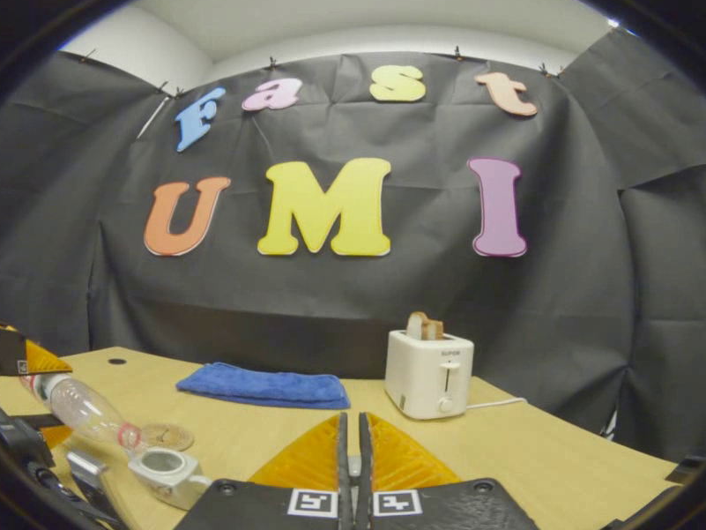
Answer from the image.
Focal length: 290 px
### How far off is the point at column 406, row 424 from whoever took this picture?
Estimated at 0.40 metres.

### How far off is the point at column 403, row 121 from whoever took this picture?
Estimated at 0.77 metres.

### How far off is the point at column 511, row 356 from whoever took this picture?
Estimated at 0.59 metres.

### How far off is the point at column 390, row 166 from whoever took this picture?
Estimated at 0.73 metres.

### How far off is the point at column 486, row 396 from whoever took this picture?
Estimated at 0.51 metres.

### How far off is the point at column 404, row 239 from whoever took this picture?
Estimated at 0.68 metres.

